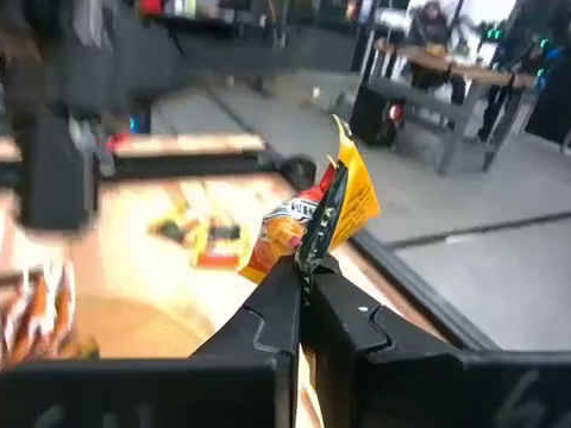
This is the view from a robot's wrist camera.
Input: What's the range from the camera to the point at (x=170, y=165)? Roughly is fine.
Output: 0.64m
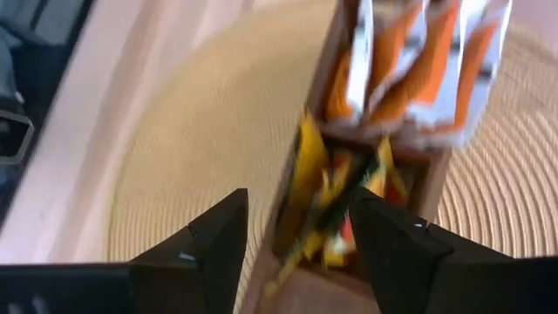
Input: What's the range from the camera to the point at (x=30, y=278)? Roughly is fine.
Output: 0.03m
